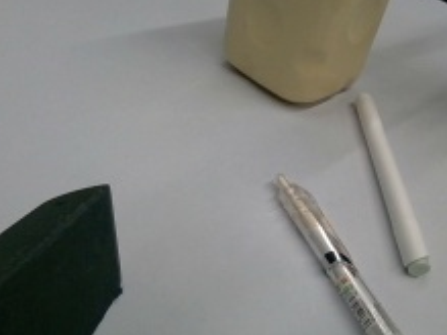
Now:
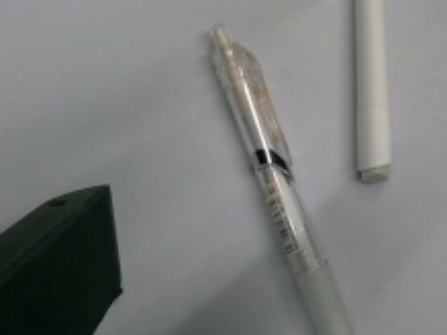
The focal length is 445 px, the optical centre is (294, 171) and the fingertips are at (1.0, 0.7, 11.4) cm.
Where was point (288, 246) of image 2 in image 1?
[366, 321]
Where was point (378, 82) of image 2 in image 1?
[404, 201]
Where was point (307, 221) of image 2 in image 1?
[376, 302]
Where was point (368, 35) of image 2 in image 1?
[387, 171]
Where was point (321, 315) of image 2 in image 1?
out of view
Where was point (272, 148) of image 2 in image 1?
[338, 250]
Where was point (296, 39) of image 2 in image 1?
[335, 181]
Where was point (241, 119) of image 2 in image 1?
[309, 235]
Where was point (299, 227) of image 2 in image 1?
[370, 306]
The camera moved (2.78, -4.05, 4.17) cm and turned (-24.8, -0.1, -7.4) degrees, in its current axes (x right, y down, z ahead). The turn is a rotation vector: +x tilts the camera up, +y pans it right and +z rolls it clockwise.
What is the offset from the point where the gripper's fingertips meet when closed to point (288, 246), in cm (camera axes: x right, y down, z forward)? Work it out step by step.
In image 1: (366, 321)
Lens distortion: small
Corrected for the turn = (366, 321) rotated by (24.8, 0.1, 7.4) degrees = (356, 131)
Shift in y = 131 - 246 = -115 px
Pixels from centre = 131 - 171 = -40 px
Depth = (focal length * move down - pixels from centre * move ahead) / shift = (445 * (-4.05) - (-40) * 4.17) / (-115) = (-1802.25 - (-166.8)) / (-115) = -1635.45 / (-115) = 14.2 cm
Right of the camera = (x - centre x) * depth / focal length = (288 - 294) * 14.2 / 445 = -0.2 cm
Down from the camera = (y - centre y) * depth / focal length = (246 - 171) * 14.2 / 445 = 2.4 cm
From the fingertips = (right, down, depth) - fingertips = (-0.2, 2.4, 14.2) - (1.0, 0.7, 11.4) = (-1.2, 1.7, 2.8) cm
Would the fingertips close on that exact spot? no
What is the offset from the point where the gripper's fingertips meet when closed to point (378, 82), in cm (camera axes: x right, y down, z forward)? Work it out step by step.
In image 1: (404, 201)
Lens distortion: small
Corrected for the turn = (404, 201) rotated by (24.8, 0.1, 7.4) degrees = (420, 17)
Shift in y = 17 - 82 = -65 px
Pixels from centre = 17 - 171 = -154 px
Depth = (focal length * move down - pixels from centre * move ahead) / shift = (445 * (-4.05) - (-154) * 4.17) / (-65) = (-1802.25 - (-642.18)) / (-65) = -1160.07 / (-65) = 17.8 cm
Right of the camera = (x - centre x) * depth / focal length = (378 - 294) * 17.8 / 445 = 3.4 cm
Down from the camera = (y - centre y) * depth / focal length = (82 - 171) * 17.8 / 445 = -3.6 cm
From the fingertips = (right, down, depth) - fingertips = (3.4, -3.6, 17.8) - (1.0, 0.7, 11.4) = (2.4, -4.3, 6.4) cm
Would the fingertips close on that exact spot? no
